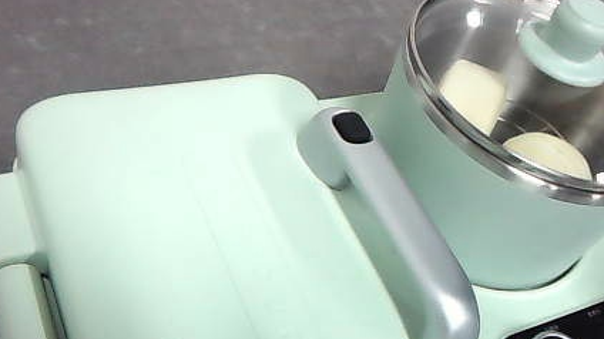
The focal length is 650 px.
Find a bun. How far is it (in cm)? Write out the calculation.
Pixel: (476, 93)
Opposite edges: (447, 74), (499, 109)
Size in the image = sqrt((499 - 447)^2 + (109 - 74)^2) = 63 px
True size: about 3.5 cm
Distance from the camera = focal length * true size / size in the image = 650 * 3.5 / 63 = 36.1 cm
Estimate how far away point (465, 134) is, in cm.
30.8
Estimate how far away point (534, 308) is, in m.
0.366
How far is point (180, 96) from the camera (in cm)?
34.7
